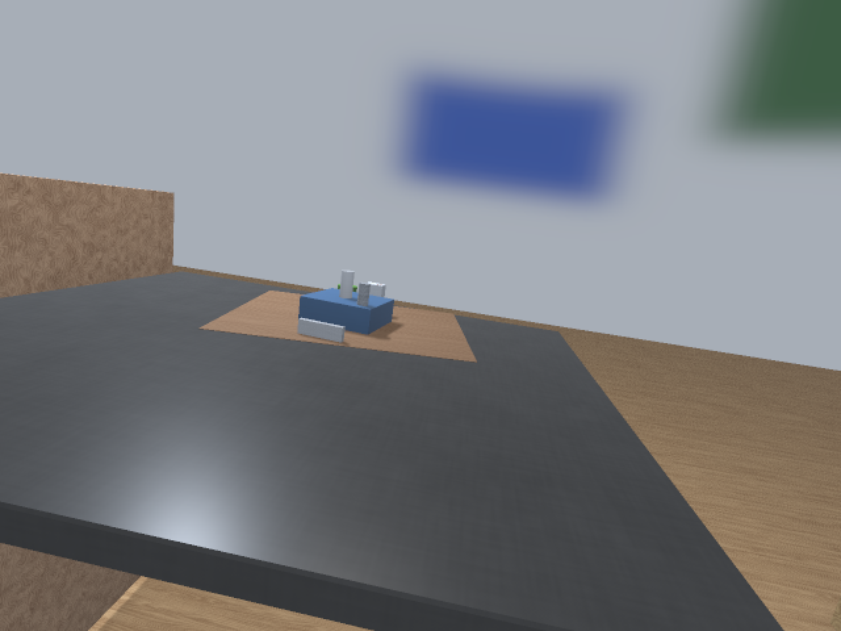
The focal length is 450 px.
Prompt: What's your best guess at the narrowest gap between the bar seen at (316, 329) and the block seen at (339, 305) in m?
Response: ~0.061 metres.

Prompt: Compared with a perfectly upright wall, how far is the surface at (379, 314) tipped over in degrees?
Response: ~1°.

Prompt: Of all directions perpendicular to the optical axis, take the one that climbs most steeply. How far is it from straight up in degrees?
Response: ~12°.

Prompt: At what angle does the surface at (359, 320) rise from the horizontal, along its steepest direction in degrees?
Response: ~90°.

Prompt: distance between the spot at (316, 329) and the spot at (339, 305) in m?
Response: ~0.075 metres.

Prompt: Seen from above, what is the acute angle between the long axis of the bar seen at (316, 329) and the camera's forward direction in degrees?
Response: ~76°.

